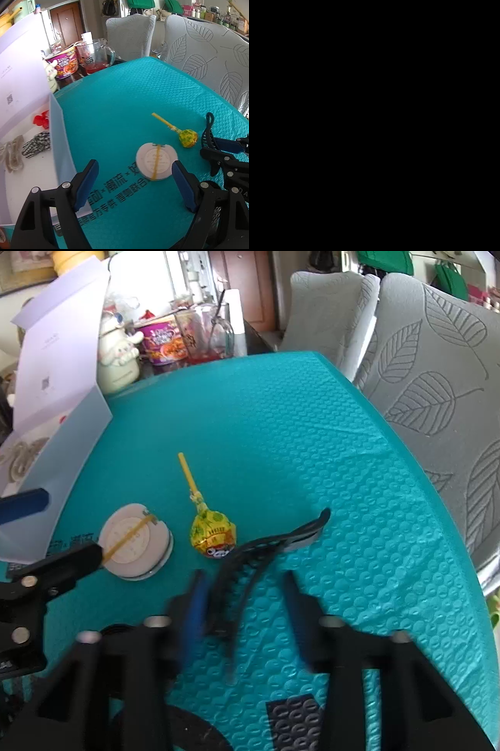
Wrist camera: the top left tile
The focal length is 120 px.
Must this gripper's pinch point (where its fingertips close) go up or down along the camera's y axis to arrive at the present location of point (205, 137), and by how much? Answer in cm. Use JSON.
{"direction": "up", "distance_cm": 2.2}

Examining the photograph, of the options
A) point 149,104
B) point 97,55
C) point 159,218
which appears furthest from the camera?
point 97,55

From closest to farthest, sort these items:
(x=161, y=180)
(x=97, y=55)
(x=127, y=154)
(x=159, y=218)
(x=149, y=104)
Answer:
(x=159, y=218) → (x=161, y=180) → (x=127, y=154) → (x=149, y=104) → (x=97, y=55)

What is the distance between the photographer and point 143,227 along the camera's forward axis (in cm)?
9.6

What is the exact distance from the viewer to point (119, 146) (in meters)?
0.168

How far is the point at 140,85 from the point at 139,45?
0.457 meters

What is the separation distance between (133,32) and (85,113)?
2.023 ft

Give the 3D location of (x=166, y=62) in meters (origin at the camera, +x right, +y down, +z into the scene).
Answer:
(0.160, -0.246, 0.394)

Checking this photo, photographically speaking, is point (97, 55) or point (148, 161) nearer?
point (148, 161)

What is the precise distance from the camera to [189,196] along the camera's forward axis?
5.8cm

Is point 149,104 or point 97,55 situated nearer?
point 149,104

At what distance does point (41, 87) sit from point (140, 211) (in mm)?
275

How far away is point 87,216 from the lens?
11.1cm

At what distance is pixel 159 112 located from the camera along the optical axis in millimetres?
197

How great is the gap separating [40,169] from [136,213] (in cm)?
16.9

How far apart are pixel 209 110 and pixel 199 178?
0.444ft

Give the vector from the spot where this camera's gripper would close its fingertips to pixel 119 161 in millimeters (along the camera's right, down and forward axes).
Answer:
(-17, 10, 26)

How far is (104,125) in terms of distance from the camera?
0.196m

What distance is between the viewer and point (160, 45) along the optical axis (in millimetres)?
1571

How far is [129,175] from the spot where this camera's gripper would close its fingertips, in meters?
0.028

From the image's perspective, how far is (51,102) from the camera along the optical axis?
17.7 centimetres

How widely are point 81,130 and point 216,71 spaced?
1.417ft

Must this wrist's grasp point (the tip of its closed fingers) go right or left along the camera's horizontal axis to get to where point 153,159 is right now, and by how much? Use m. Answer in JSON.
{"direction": "right", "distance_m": 0.025}

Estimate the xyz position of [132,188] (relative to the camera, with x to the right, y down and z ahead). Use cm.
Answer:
(0.8, 7.9, 13.0)

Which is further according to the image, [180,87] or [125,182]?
[180,87]

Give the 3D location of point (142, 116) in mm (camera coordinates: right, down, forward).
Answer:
(30, -14, 197)

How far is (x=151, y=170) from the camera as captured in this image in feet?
0.427
